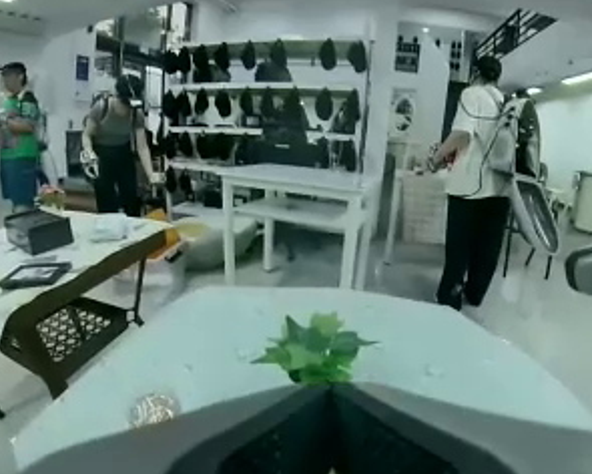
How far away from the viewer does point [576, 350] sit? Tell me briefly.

That's 4.2 ft.

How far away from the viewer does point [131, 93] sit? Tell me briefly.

That's 5.6 ft.

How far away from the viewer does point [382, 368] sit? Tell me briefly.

That's 1.1 ft.

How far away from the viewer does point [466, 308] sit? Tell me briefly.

That's 5.8 ft.

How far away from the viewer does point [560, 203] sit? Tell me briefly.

That's 12.1 ft.

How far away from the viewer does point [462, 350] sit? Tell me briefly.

That's 1.2 ft.

